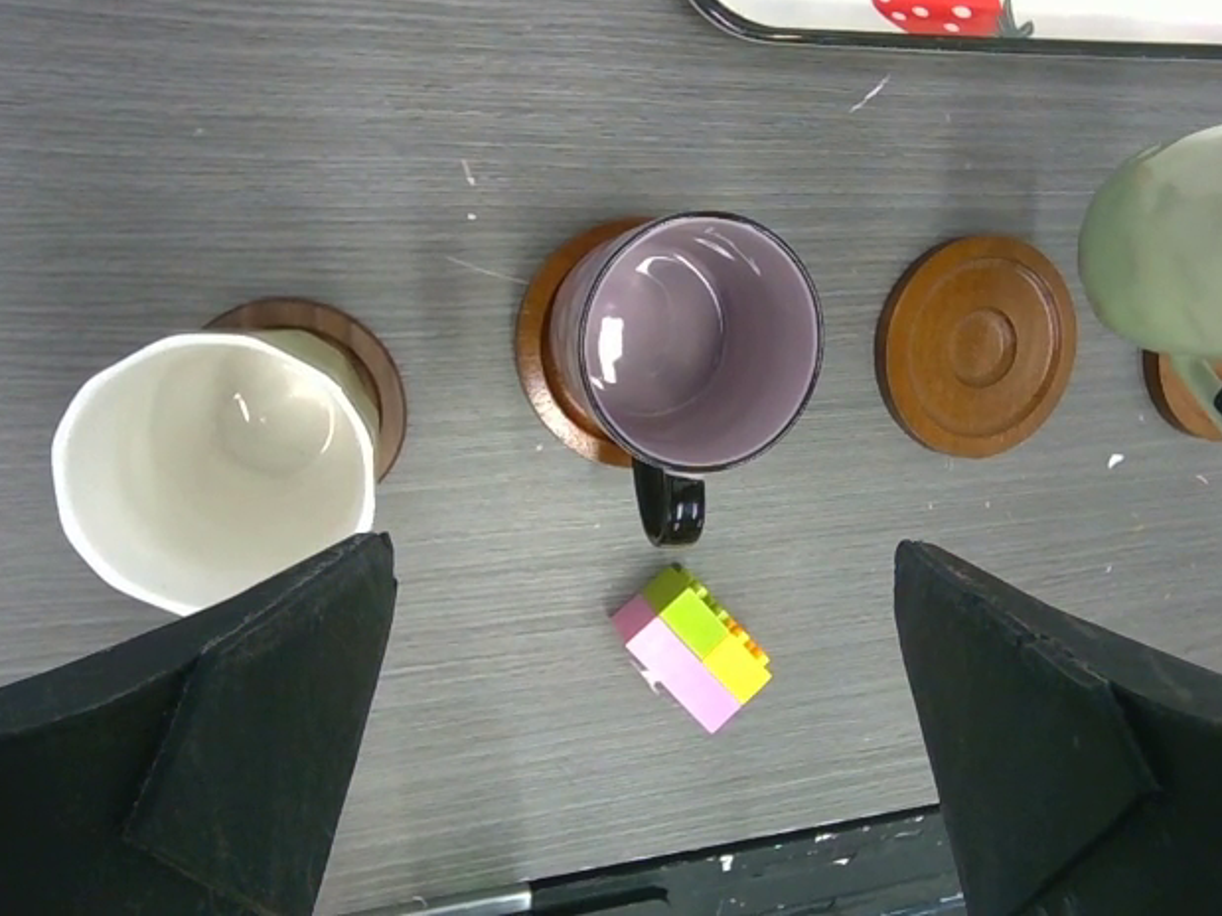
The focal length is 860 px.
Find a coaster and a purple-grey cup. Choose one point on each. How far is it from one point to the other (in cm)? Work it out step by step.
Coaster: pixel (978, 334), depth ≈ 42.1 cm
Purple-grey cup: pixel (687, 318), depth ≈ 38.1 cm
Difference across the image ≈ 14.5 cm
Depth difference = 42.1 - 38.1 = 4.0 cm
Straight-line distance = √(difference across the image² + depth difference²) = √(14.5² + 4.0²) = 15.0 cm
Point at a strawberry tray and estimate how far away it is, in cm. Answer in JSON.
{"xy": [1145, 12], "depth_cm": 41.6}
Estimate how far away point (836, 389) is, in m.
0.414
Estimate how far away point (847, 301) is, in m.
0.407
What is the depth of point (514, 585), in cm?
38.9
